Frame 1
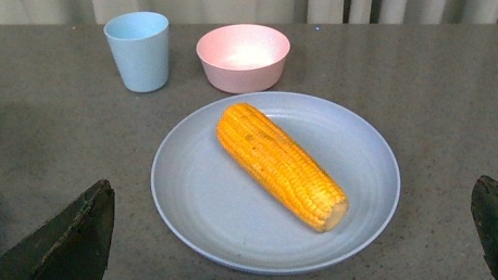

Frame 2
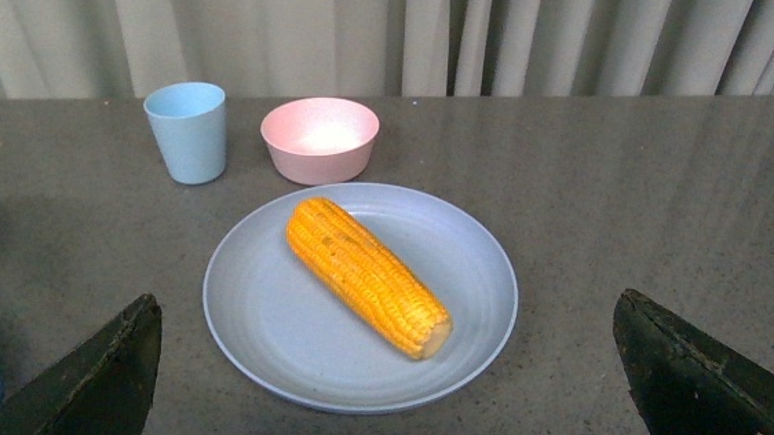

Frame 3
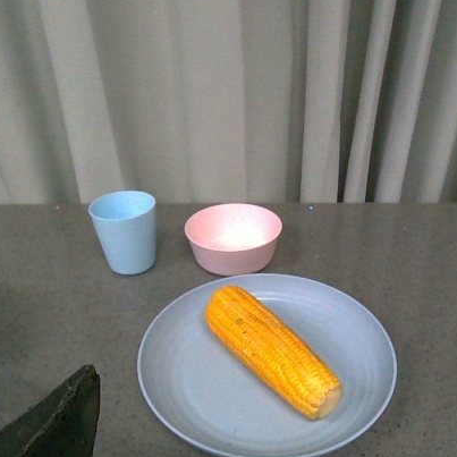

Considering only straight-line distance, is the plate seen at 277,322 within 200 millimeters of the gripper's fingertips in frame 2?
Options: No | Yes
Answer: No
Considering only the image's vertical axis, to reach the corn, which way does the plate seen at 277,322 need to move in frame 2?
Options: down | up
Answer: up
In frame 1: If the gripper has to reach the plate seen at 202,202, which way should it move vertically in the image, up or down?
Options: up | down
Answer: down
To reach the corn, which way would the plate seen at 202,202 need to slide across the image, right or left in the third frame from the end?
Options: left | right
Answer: right
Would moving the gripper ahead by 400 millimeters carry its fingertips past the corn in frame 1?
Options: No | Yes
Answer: Yes
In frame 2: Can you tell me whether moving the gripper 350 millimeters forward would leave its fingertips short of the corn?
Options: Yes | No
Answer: No
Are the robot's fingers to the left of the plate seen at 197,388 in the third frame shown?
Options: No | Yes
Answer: No
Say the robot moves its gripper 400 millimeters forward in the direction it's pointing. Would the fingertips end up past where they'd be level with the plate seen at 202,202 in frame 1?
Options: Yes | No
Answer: Yes
